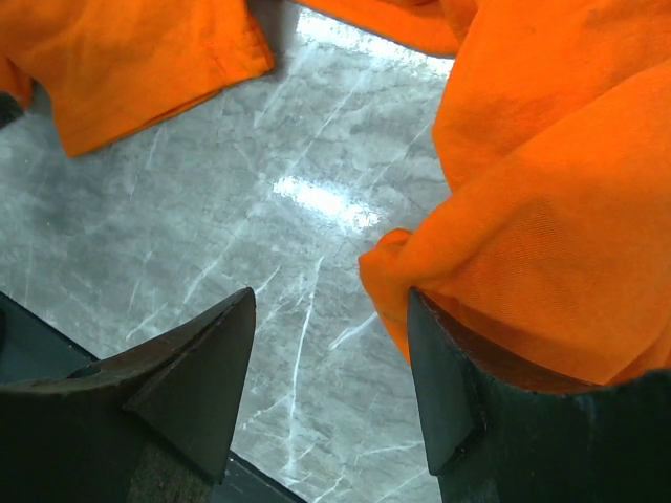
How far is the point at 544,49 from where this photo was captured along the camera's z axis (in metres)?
0.129

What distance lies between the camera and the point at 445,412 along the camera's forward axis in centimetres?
9.1

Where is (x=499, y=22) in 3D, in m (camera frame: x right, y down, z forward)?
(0.050, -0.073, 0.131)

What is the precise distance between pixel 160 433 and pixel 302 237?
13.8 cm

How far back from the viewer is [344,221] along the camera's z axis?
0.195m

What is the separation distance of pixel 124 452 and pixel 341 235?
143mm

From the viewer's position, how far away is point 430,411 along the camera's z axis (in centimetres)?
10.6

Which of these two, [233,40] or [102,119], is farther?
[102,119]

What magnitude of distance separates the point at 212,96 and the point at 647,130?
185 mm

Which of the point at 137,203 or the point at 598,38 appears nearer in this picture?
the point at 598,38

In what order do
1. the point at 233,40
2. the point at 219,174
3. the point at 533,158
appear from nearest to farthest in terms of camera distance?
the point at 533,158, the point at 233,40, the point at 219,174

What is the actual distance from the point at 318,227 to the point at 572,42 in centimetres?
12.4

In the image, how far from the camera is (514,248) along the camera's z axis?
0.436 feet

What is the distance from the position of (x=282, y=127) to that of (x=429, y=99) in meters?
0.071

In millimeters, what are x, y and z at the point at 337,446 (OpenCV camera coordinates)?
(-4, 109, 226)

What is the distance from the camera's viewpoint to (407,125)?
174 millimetres

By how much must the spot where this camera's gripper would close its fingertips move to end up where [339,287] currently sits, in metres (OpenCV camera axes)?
(0.003, 0.000, 0.055)

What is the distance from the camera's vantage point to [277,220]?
0.210 meters

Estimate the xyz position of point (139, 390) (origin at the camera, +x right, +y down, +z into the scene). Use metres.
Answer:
(-0.034, 0.023, 0.068)

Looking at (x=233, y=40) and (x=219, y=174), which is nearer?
(x=233, y=40)

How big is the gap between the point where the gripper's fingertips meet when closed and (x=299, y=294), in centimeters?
6.8

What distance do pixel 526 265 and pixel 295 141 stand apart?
118mm

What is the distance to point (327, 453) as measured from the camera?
230 millimetres

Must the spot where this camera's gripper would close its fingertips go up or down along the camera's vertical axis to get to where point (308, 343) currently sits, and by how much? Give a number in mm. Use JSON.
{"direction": "down", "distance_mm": 31}

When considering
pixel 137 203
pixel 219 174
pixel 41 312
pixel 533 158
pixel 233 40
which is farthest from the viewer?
pixel 41 312

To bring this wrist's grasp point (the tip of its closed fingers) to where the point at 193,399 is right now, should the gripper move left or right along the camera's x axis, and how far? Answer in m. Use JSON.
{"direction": "left", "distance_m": 0.028}

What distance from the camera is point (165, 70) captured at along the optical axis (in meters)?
0.210
